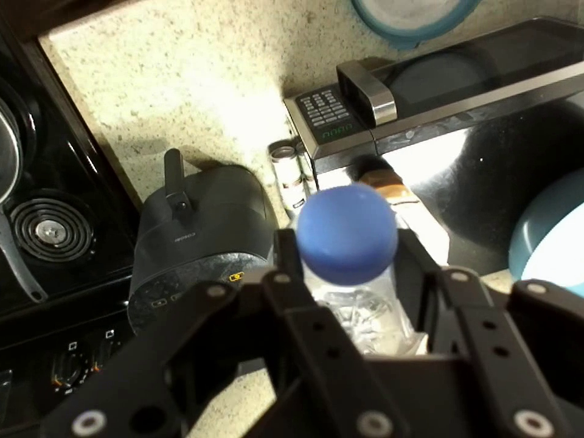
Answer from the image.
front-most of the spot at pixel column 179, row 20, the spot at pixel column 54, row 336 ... the spot at pixel column 179, row 20
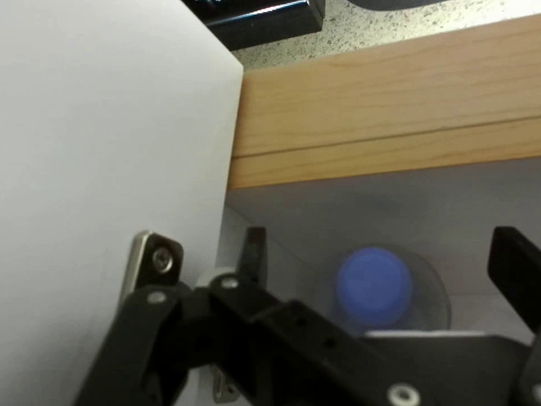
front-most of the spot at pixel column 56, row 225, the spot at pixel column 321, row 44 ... the spot at pixel column 56, row 225
